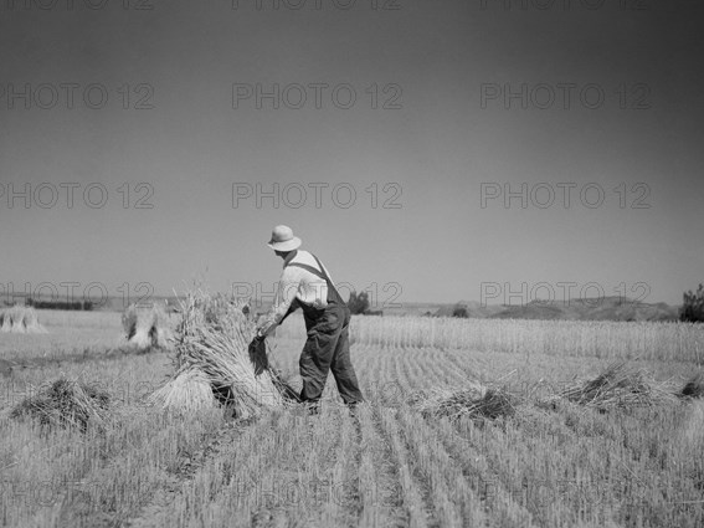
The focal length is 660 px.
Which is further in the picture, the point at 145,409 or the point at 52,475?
the point at 145,409

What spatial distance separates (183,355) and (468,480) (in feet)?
14.6

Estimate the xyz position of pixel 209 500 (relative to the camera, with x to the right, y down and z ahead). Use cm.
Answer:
(-90, 149, 419)

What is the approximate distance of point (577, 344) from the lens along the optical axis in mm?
22069

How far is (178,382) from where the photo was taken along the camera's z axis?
7836mm

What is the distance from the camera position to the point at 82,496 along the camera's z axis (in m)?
4.27

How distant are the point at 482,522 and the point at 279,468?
1833mm

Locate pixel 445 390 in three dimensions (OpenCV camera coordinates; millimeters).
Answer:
(1126, 1534, 8019)

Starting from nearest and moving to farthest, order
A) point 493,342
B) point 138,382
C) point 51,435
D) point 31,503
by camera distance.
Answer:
point 31,503 → point 51,435 → point 138,382 → point 493,342

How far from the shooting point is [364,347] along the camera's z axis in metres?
25.8

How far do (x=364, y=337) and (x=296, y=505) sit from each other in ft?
87.0

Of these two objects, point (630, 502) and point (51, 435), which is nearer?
point (630, 502)

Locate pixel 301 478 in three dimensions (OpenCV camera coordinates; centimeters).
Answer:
(-36, 150, 464)

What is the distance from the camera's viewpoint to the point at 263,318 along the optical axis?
7.94m

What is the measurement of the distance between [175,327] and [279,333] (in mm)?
24599

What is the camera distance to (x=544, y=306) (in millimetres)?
52753

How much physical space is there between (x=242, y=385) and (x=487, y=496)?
410 cm

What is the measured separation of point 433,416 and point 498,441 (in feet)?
4.92

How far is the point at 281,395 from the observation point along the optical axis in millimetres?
7978

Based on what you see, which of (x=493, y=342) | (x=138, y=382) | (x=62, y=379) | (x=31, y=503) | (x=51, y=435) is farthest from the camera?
(x=493, y=342)

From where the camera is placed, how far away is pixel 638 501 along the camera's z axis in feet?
14.1

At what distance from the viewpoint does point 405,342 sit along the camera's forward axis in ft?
93.1
